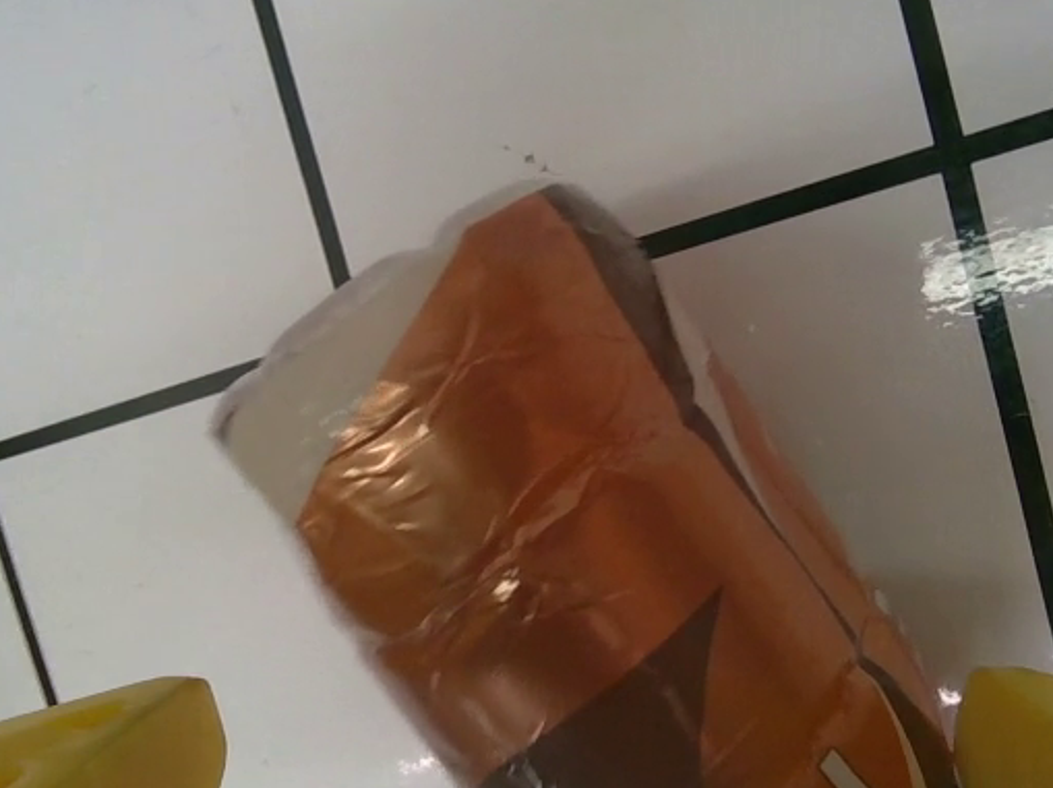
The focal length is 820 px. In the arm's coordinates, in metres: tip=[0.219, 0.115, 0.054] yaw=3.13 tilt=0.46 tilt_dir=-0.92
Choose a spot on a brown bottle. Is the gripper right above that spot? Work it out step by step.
Brown bottle: pixel (528, 532)
Going straight down, the gripper lands at: (586, 717)
Error right in the picture ≈ 0.001 m
Error up in the picture ≈ 0.026 m
Picture right, in the arm's axes = (cos(yaw), sin(yaw)) = (cos(3.13), sin(3.13)) = (-1.000, 0.012)
Picture up, in the arm's axes = (-sin(yaw), cos(yaw)) = (-0.012, -1.000)
Move = error right × picture right + error up × picture up = 0.001 × (-1.000, 0.012) + 0.026 × (-0.012, -1.000) = (-0.001, -0.026) m
Goal = tip + move = (0.219, 0.115) + (-0.001, -0.026) = (0.218, 0.089) m
Distance to move = √((-0.001)² + (-0.026)²) = 0.026 m
Lined up (within 0.02 m)? 0.026 ≥ 0.02, so no
